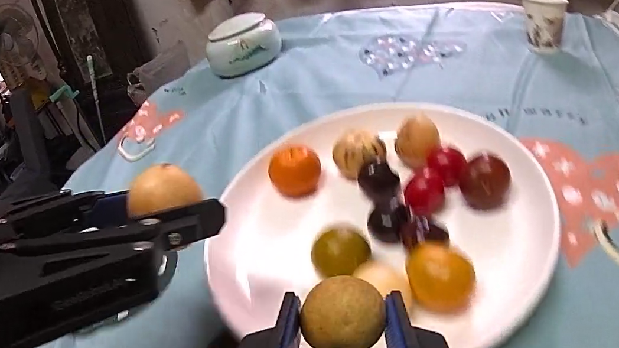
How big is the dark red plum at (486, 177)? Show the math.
True span ≈ 4.3 cm
Opposite edges: (477, 210), (493, 153)
Span in pixels = √((493 - 477)² + (210 - 153)²) = 59 px
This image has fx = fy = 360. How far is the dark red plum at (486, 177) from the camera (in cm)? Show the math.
Depth = focal length · true span / span in pixels = 360 · 4.3 / 59 = 26.2 cm
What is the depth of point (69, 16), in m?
1.202
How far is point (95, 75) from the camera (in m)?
1.408
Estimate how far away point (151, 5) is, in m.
1.312
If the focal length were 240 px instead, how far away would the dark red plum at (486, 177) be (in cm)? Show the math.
Depth = focal length · true span / span in pixels = 240 · 4.3 / 59 = 17.5 cm
